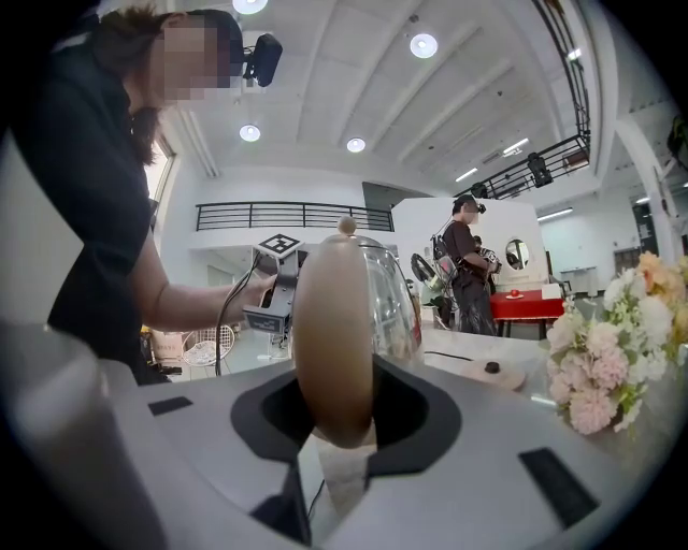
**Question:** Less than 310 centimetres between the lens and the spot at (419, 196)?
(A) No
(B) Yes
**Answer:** (A)

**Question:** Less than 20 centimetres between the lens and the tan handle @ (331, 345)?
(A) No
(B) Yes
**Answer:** (B)

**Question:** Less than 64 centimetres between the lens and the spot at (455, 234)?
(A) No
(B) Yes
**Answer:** (A)

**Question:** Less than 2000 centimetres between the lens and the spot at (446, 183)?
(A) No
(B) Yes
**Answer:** (B)

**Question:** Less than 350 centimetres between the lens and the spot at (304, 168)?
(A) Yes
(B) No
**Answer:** (B)

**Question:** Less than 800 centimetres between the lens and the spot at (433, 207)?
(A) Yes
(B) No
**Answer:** (A)

